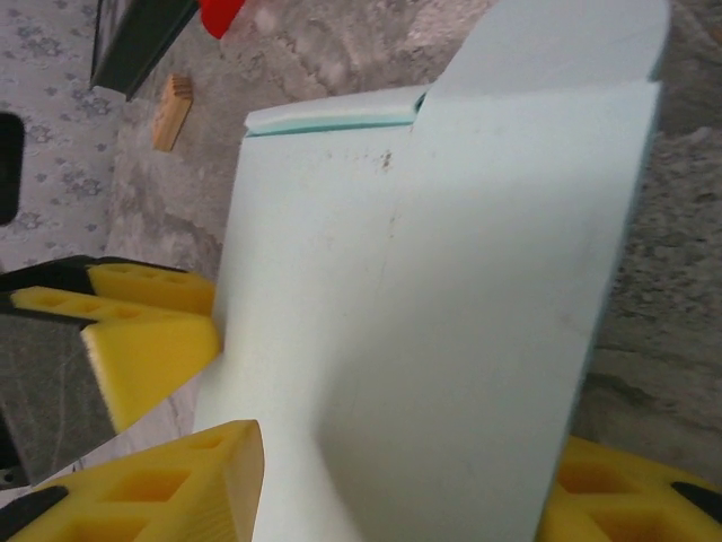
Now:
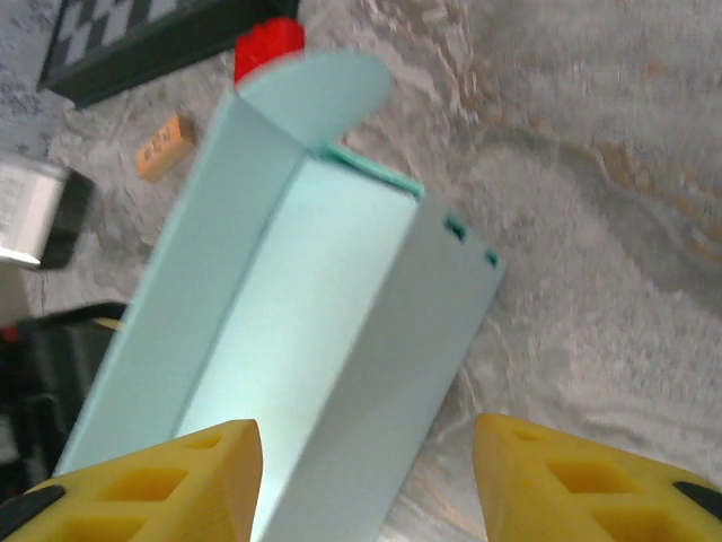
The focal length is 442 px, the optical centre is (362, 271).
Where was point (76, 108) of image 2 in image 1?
[127, 99]
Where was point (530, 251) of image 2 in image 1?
hidden
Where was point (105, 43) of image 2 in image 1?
[117, 24]
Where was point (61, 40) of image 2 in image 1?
[99, 34]
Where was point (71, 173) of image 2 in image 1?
moved
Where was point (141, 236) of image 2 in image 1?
[165, 207]
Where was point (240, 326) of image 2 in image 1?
moved
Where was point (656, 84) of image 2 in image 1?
out of view
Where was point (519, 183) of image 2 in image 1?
[462, 27]
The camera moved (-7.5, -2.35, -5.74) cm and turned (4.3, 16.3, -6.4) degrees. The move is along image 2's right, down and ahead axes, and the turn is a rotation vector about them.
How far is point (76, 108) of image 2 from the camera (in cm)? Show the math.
Same point in image 1: (127, 99)
Lens distortion: small
Without the rotation = (127, 99) rotated by (-4.3, -16.3, 6.4) degrees = (-31, 66)
Shift in x = -31 - 76 = -107 px
Pixels from centre = -31 - 362 = -393 px
Depth = (focal length × move right - pixels from centre × move ahead) / shift = (442 × (-7.5) - (-393) × (-5.74)) / (-107) = (-3315 - 2255.82) / (-107) = -5570.82 / (-107) = 52.1 cm
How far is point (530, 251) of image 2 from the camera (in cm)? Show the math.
Same point in image 1: hidden, so can't triangulate
Depth by eye ≈ 19.6 cm
